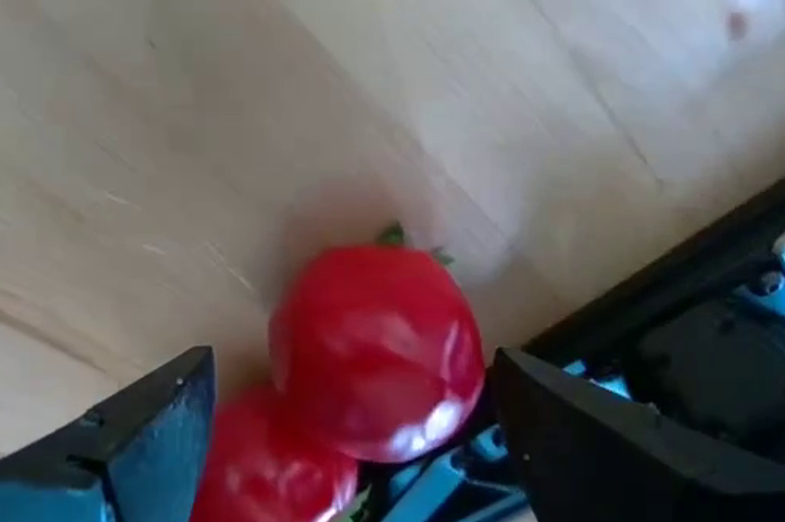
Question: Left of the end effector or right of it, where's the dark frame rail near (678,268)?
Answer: Right

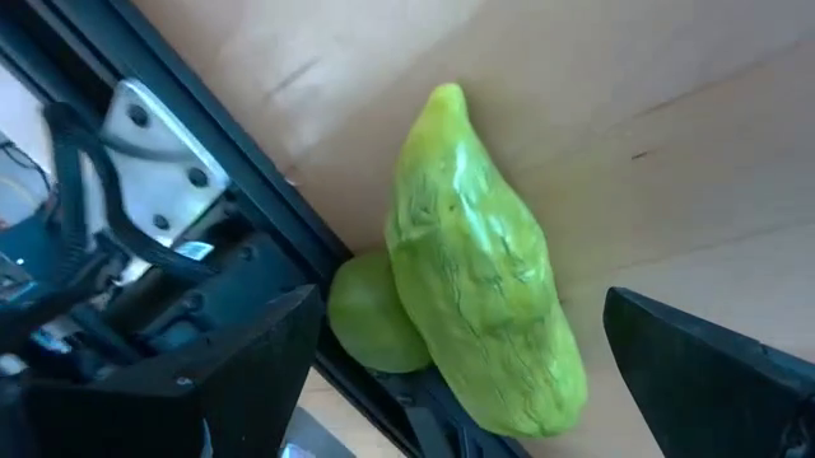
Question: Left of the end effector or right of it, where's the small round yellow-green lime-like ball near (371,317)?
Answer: Left

